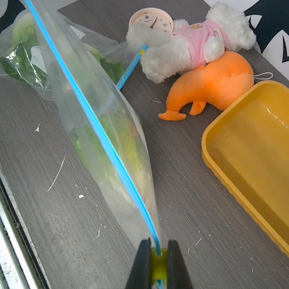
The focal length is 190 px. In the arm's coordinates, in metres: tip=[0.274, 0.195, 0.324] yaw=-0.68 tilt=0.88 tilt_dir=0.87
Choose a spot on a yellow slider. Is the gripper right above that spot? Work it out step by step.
Yellow slider: pixel (159, 266)
Going straight down, the gripper lands at: (165, 249)
Offset right in the picture ≈ -0.003 m
Offset up in the picture ≈ -0.005 m
Picture right, in the arm's axes = (cos(yaw), sin(yaw)) = (cos(-0.68), sin(-0.68)) = (0.778, -0.629)
Picture up, in the arm's axes = (-sin(yaw), cos(yaw)) = (0.629, 0.778)
Move = offset right × picture right + offset up × picture up = -0.003 × (0.778, -0.629) + (-0.005) × (0.629, 0.778) = (-0.005, -0.002) m
New position = tip + move = (0.274, 0.195) + (-0.005, -0.002) = (0.269, 0.193) m
Length of the move = √((-0.005)² + (-0.002)²) = 0.005 m
Lined up (within 0.02 m)? 0.005 < 0.02, so yes
